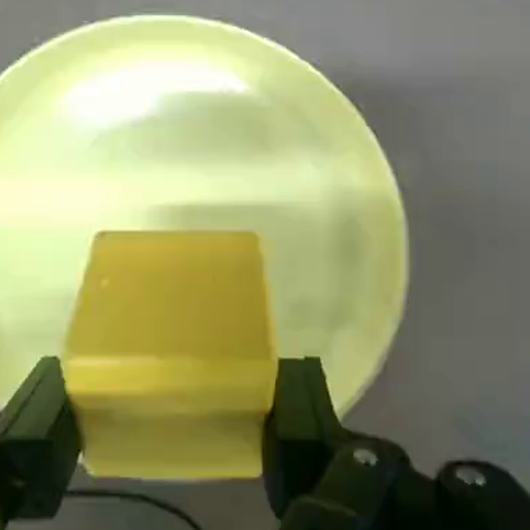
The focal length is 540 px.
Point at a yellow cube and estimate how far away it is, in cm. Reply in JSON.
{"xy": [169, 316], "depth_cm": 12.7}
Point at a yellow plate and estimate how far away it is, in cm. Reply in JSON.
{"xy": [169, 121], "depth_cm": 21.2}
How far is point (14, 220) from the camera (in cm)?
22.1
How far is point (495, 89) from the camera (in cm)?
20.7
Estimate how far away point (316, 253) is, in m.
0.219
